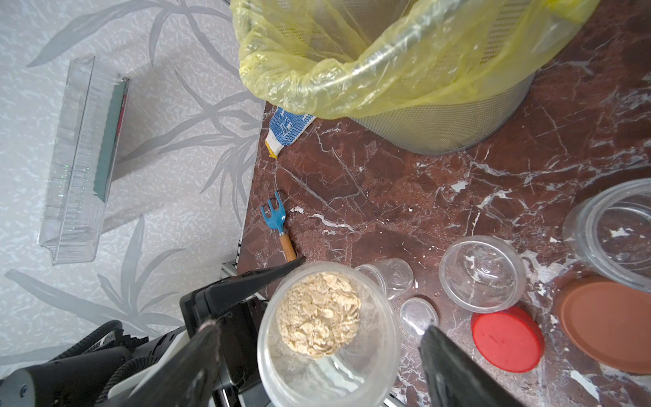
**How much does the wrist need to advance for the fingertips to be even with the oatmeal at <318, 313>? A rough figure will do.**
About 5 centimeters, forward only.

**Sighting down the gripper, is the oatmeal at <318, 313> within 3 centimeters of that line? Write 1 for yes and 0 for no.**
0

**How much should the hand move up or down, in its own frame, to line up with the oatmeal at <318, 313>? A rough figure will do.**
It's 4 centimeters down.

